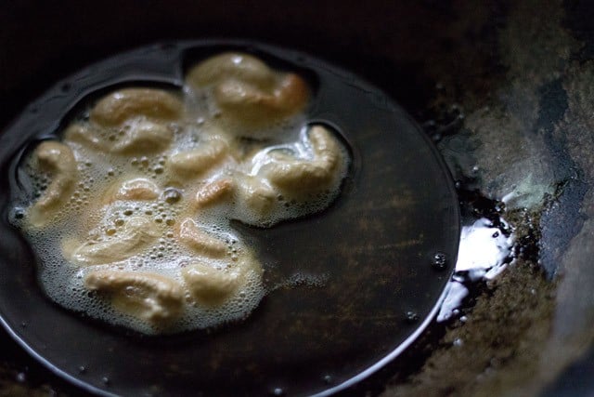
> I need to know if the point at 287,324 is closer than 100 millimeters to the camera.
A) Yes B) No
B
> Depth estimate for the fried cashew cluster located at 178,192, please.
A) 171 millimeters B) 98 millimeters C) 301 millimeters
C
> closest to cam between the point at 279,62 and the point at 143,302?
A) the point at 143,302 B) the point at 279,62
A
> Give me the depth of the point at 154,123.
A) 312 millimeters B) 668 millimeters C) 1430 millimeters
A
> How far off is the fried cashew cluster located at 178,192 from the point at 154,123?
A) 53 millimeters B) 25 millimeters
B
